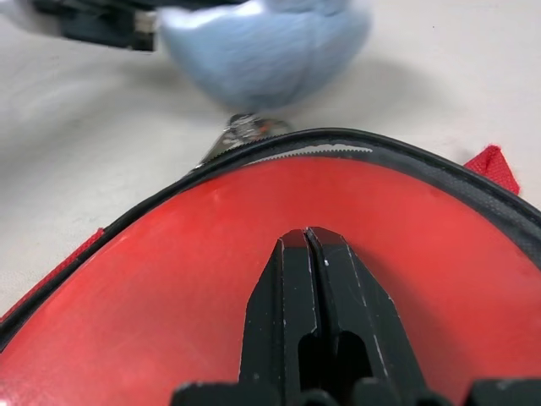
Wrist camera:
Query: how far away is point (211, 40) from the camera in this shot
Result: Around 11.6 cm
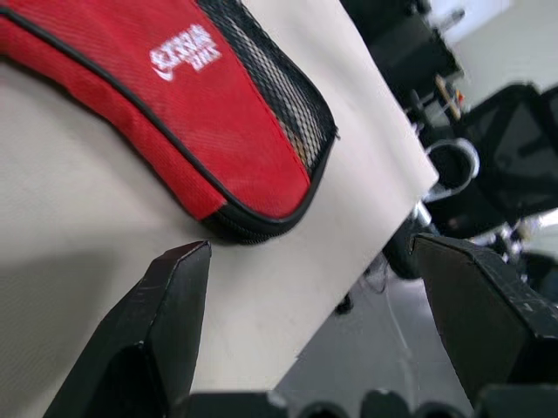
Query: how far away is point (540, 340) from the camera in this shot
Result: Around 5.7 cm
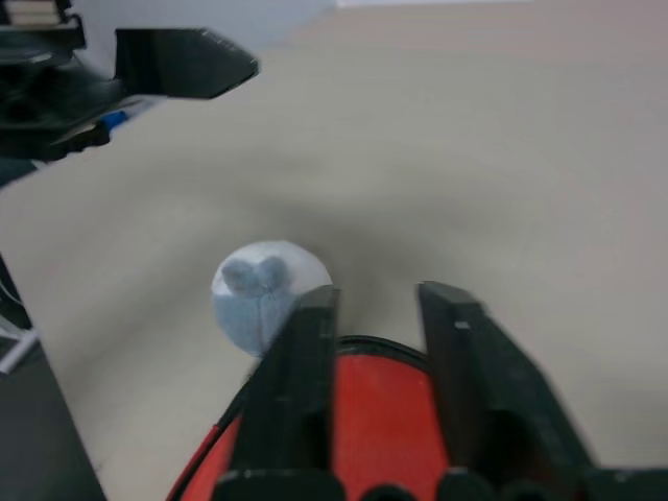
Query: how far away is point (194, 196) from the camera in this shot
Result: Around 42.5 cm
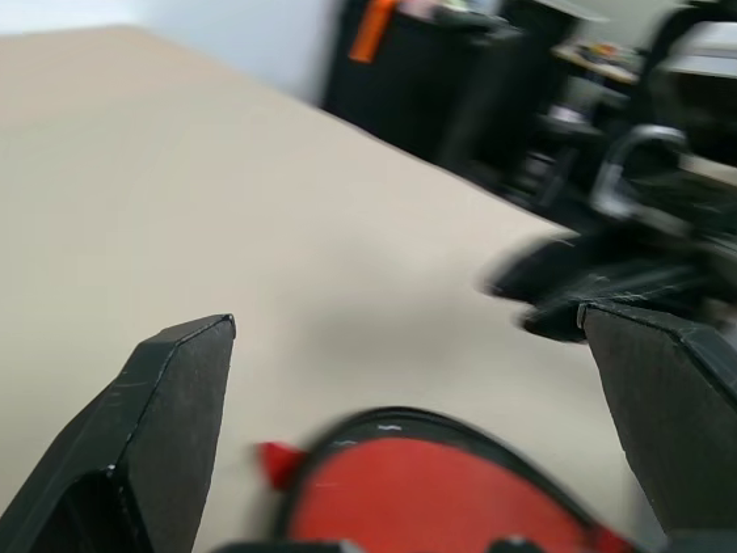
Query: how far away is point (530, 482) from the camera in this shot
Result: Around 29.6 cm
